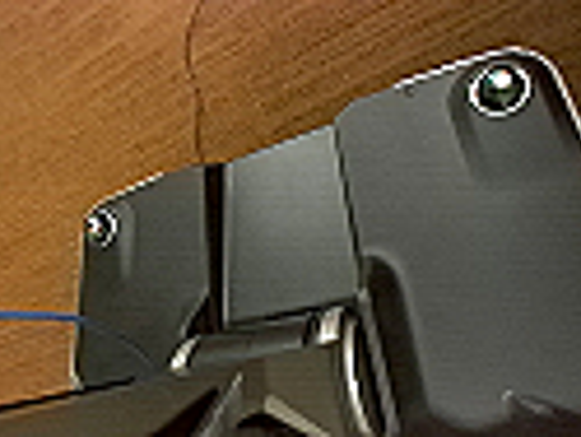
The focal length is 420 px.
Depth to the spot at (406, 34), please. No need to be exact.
72 cm.
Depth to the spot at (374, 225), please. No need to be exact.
44 cm.
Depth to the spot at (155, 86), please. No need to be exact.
95 cm.
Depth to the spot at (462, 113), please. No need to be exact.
43 cm.
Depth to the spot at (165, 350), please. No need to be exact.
51 cm.
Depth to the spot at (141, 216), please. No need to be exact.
58 cm.
